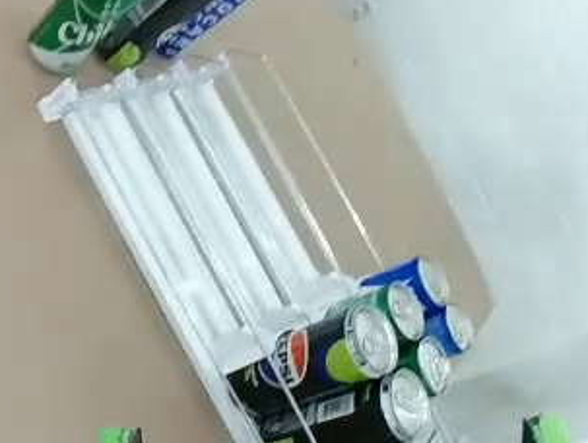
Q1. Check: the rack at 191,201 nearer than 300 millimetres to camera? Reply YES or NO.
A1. NO

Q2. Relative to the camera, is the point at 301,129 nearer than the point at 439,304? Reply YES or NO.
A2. NO

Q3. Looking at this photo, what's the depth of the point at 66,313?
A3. about 486 millimetres

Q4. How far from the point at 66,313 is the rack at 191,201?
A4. about 181 millimetres

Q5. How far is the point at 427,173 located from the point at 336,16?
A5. about 286 millimetres

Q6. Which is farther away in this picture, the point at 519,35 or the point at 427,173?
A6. the point at 519,35

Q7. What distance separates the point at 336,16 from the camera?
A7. about 1077 millimetres

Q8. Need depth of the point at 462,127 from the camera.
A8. about 1873 millimetres

